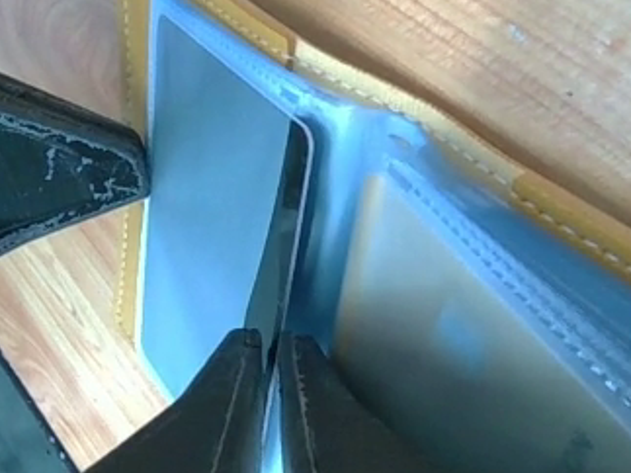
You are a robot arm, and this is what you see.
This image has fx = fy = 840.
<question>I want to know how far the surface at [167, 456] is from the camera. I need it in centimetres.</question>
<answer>8.7 centimetres, roughly.</answer>
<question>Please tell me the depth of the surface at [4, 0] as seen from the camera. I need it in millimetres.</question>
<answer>About 227 millimetres from the camera.</answer>
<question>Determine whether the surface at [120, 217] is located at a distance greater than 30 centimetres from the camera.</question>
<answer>No.</answer>
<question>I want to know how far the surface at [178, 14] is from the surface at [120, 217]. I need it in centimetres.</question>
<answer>Estimated: 7.1 centimetres.</answer>
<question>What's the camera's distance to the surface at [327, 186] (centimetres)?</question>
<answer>That's 13.2 centimetres.</answer>
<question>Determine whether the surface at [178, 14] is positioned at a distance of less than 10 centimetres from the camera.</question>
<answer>No.</answer>
